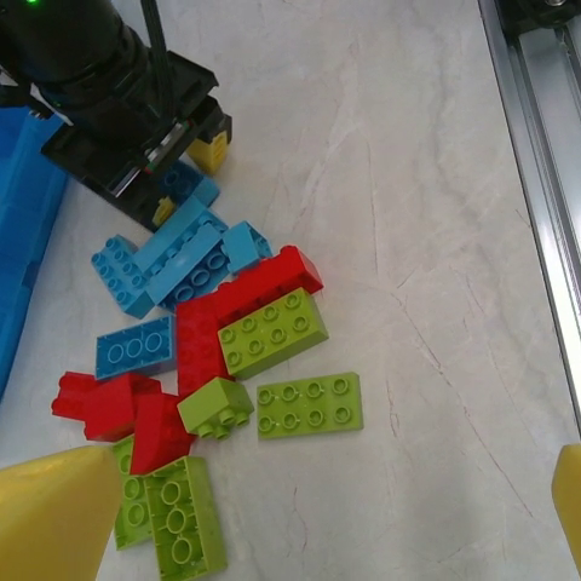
Q: Tell me the sideways offset of the flat green plate seen at (309, 406) relative to the end effector. Reply in plain English.
A: The left/right gap between the gripper fingers and the flat green plate seen at (309, 406) measures 0.014 m left.
Q: Along the approach vector, what's the offset from the TCP to the flat green plate seen at (309, 406)? Reply in plain English.
A: The fingertips would come level with the flat green plate seen at (309, 406) after a forward move of 0.151 m.
